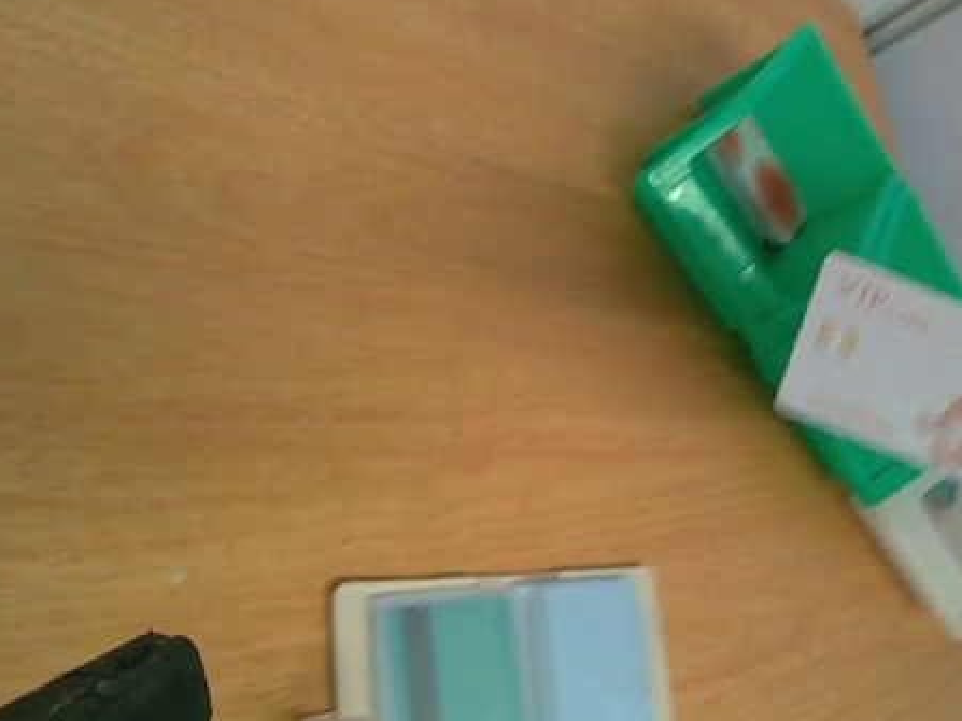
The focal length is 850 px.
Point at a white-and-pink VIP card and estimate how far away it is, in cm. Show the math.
Pixel: (898, 366)
Edges: (899, 454), (955, 303)
Size in the image = √((955 − 899)² + (454 − 303)²) = 161 px
Real size ≈ 5.1 cm
Distance from the camera = focal length × real size ÷ size in the image = 850 × 5.1 ÷ 161 = 26.9 cm
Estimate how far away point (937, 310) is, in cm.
25.6
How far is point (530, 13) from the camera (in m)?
0.45
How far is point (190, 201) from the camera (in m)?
0.29
